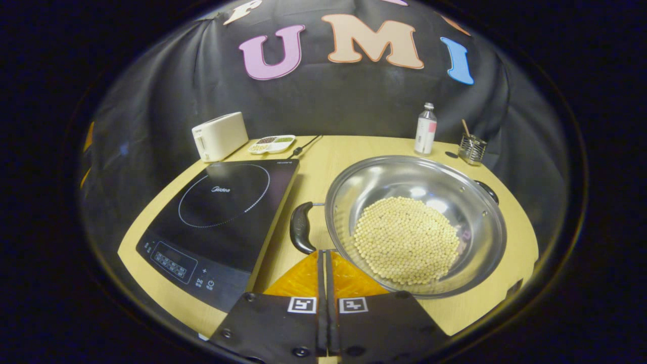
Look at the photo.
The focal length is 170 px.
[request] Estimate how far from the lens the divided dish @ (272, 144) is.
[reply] 56 centimeters
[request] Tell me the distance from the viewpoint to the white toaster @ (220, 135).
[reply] 46 centimeters
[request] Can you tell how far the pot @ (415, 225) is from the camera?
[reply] 23 centimeters
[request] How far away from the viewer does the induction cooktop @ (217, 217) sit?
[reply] 21 centimeters
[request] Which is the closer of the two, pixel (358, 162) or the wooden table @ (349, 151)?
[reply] Pixel (358, 162)
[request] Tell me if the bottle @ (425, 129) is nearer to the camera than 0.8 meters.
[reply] Yep
